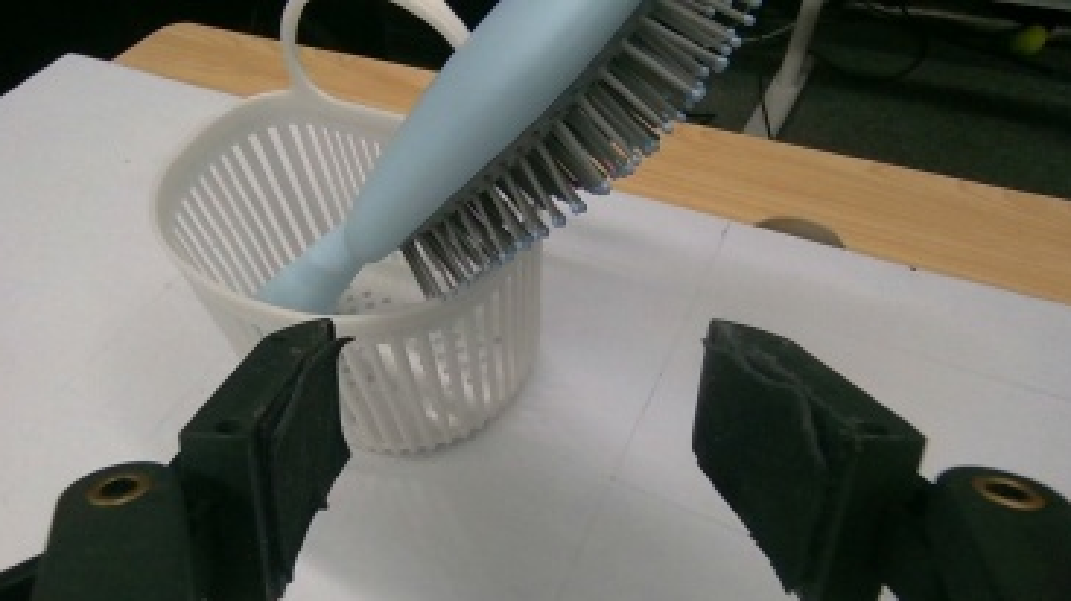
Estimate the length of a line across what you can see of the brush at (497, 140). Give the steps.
Physical span ~ 4.1 cm
Edge pixels: (434, 83), (578, 212)
Apparent span = sqrt((578 - 434)**2 + (212 - 83)**2) = 193 px
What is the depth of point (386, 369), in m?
0.198
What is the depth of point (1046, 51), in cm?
149.1
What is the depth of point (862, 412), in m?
0.073
